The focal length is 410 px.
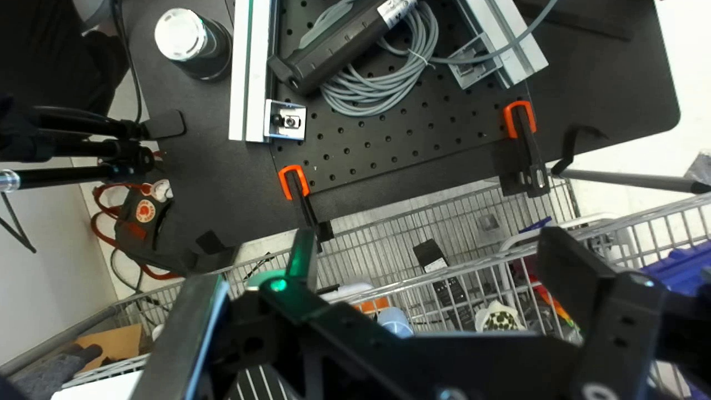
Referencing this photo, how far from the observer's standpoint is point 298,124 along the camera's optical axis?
49.3 centimetres

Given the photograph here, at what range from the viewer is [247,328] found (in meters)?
0.111

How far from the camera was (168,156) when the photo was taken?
1.742 feet

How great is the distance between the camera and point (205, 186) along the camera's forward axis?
0.527 metres

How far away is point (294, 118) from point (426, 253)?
63.7 centimetres

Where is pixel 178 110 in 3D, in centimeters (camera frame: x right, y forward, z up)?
(-22.6, 52.1, 11.5)

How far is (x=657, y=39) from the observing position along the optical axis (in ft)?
1.485

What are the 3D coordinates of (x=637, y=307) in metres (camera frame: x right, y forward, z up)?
(0.067, 0.097, -0.025)

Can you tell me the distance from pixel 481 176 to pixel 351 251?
74.4 centimetres

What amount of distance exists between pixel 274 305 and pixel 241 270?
1231mm

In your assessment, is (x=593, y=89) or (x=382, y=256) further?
(x=382, y=256)

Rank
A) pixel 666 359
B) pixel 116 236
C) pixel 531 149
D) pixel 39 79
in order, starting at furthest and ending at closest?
pixel 116 236 > pixel 39 79 > pixel 531 149 > pixel 666 359

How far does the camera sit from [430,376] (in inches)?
2.83

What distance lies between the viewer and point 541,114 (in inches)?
18.47

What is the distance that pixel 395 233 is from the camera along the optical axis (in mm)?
1165

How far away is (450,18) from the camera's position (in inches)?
18.18

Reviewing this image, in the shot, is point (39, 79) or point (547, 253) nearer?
point (547, 253)

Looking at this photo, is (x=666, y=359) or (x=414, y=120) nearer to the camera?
(x=666, y=359)

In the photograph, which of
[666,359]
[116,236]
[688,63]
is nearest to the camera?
[666,359]

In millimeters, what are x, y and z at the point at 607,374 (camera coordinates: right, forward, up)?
(45, 72, -31)

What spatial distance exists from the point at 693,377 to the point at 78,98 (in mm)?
1068

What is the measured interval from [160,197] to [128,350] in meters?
0.412

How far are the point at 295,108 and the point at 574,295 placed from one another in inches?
16.14
